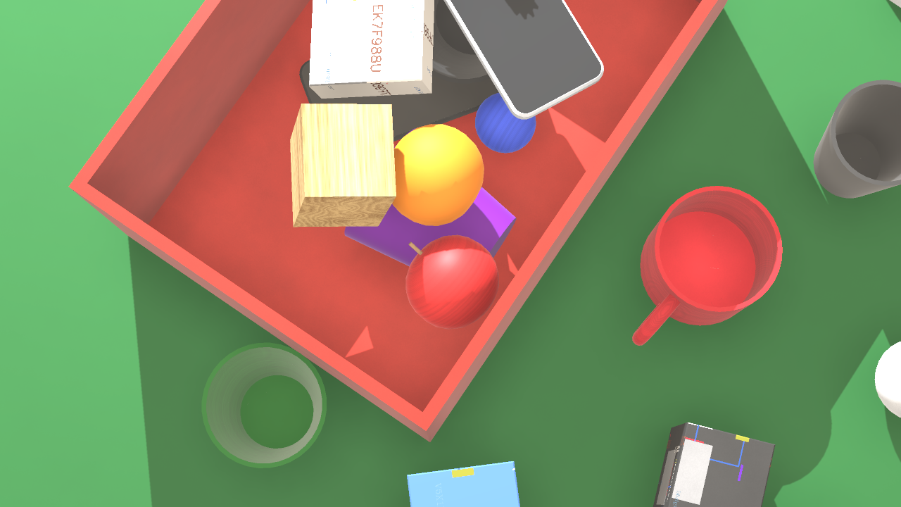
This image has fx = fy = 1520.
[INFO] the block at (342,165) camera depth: 36.0 inches.
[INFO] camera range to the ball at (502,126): 41.3 inches.
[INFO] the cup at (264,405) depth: 41.6 inches.
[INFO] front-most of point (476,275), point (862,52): Point (476,275).
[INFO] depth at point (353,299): 42.1 inches.
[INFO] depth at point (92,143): 43.0 inches.
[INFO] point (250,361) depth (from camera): 40.0 inches.
